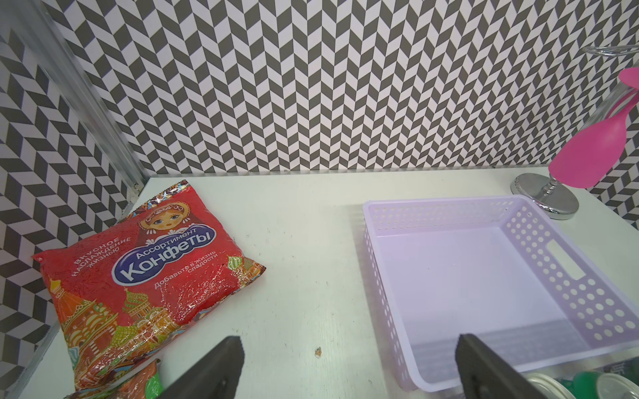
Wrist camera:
L/R of the lavender basket at x=478, y=266 w.r.t. gripper: right
fingers to the red candy bag at x=143, y=277 forward along the approach axis (centimeters): 17.5
L/R of the red candy bag at x=143, y=277 w.r.t. gripper: left
forward end effector travel left to the lavender basket at x=478, y=266 (centimeters): 27.2
